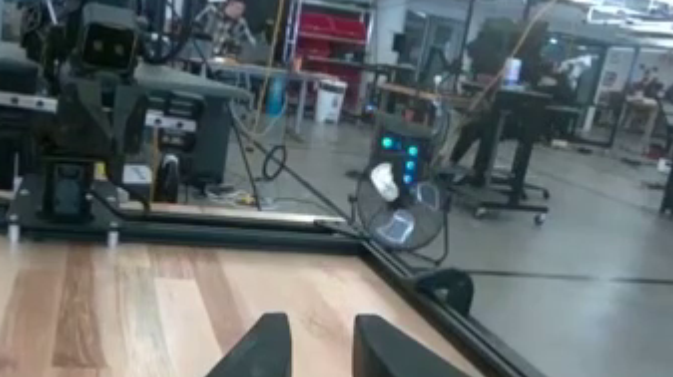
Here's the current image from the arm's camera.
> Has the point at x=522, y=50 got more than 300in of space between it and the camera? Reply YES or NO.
NO
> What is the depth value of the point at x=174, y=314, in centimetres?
57.1cm.
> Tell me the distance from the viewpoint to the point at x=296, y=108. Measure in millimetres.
Estimated at 5219mm.
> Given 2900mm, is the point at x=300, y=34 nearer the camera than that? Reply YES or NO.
NO
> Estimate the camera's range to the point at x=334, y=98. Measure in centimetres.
That's 525.1cm.
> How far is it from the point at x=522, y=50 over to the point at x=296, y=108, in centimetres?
Close to 178.2cm.
